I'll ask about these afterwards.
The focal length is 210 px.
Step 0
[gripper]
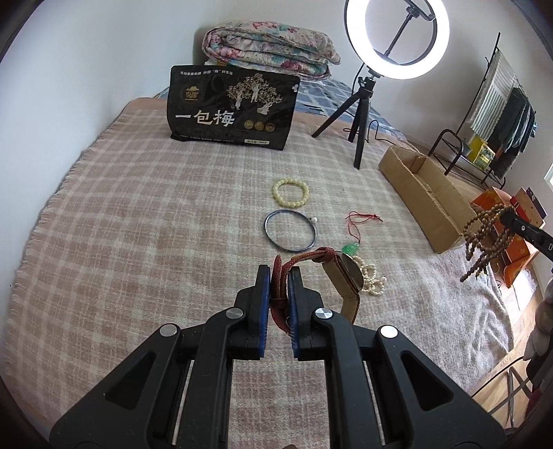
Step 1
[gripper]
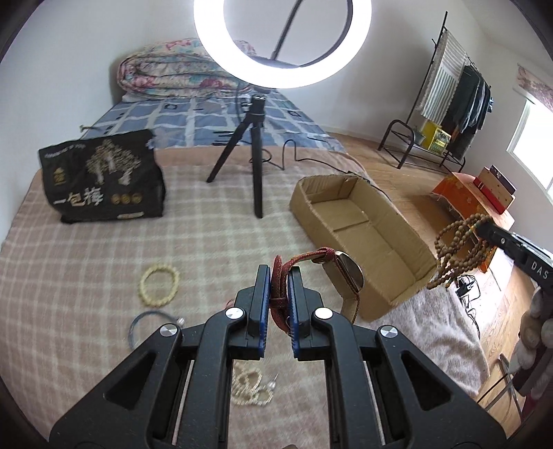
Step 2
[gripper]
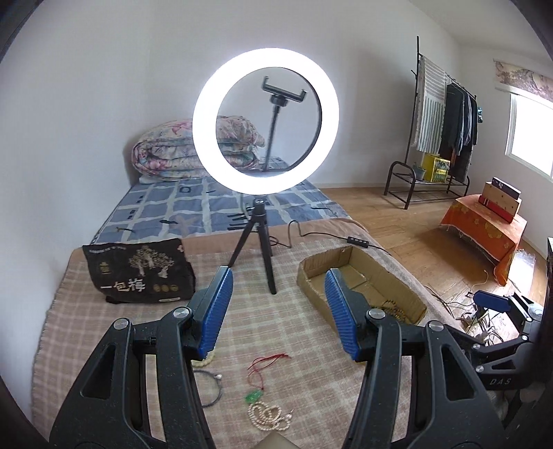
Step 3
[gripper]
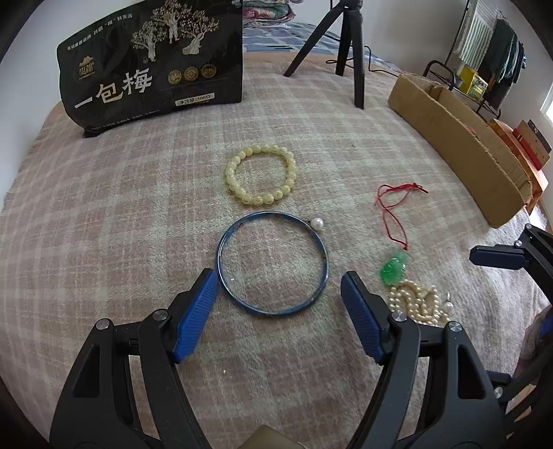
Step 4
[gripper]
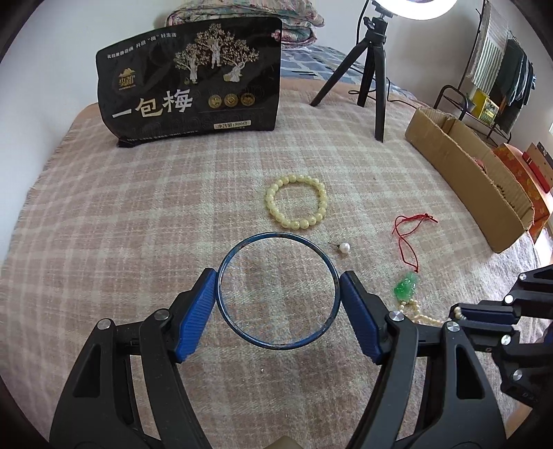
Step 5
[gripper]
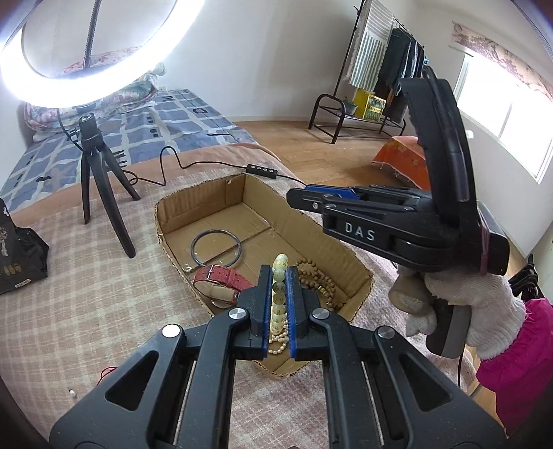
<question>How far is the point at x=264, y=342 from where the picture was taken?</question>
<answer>7.1 cm</answer>
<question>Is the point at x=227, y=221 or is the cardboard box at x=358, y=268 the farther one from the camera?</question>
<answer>The point at x=227, y=221</answer>
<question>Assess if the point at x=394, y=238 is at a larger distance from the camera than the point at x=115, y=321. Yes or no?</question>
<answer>No</answer>
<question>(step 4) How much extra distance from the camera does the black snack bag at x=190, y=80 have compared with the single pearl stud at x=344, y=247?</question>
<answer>3.4 cm</answer>
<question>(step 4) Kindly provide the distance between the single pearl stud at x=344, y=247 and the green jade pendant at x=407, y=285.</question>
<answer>6.5 cm</answer>
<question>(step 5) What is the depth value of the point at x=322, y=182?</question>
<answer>117.3 cm</answer>
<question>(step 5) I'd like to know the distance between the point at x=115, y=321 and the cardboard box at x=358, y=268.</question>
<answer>31.2 cm</answer>
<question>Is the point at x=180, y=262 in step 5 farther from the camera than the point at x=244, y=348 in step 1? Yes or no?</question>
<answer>Yes</answer>
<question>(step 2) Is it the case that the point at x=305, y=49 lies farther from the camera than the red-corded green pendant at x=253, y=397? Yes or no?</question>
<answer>Yes</answer>
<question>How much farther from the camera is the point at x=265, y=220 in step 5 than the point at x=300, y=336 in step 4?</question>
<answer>22.5 cm</answer>
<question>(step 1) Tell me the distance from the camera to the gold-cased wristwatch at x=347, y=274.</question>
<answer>12.1 cm</answer>
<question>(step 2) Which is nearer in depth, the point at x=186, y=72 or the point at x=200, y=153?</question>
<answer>The point at x=200, y=153</answer>
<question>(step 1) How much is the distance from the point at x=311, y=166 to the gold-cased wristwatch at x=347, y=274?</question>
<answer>46.2 cm</answer>
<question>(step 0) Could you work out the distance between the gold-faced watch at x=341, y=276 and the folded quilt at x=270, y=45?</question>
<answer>118.6 cm</answer>
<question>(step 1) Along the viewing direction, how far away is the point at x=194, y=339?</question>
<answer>6.4 cm</answer>
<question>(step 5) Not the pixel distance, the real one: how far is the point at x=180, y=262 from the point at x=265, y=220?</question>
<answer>15.3 cm</answer>
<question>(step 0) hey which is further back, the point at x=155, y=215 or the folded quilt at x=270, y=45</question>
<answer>The folded quilt at x=270, y=45</answer>
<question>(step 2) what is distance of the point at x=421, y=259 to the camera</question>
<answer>107.2 cm</answer>
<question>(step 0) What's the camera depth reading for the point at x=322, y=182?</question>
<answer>36.3 cm</answer>
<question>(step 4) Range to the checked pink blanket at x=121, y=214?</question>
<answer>16.6 cm</answer>
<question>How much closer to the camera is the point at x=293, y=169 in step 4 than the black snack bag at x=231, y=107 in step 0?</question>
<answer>12.6 cm</answer>
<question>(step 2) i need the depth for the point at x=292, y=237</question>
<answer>64.3 cm</answer>
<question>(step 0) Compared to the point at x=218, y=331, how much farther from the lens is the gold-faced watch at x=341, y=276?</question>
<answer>5.5 cm</answer>
